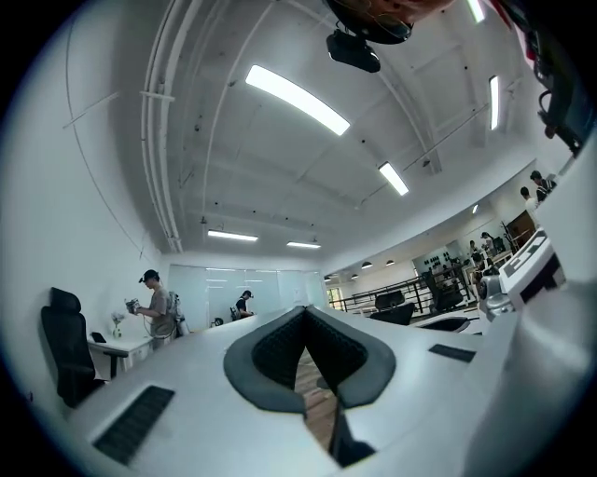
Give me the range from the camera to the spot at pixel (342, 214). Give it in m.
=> 4.63 m
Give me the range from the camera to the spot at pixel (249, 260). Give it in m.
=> 4.26 m
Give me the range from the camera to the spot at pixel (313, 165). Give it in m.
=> 2.79 m
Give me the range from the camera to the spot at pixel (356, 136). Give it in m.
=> 2.18 m
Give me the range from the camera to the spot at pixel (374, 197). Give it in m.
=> 3.93 m
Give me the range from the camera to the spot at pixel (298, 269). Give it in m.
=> 5.16 m
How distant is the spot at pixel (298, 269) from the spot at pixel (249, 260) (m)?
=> 1.82 m
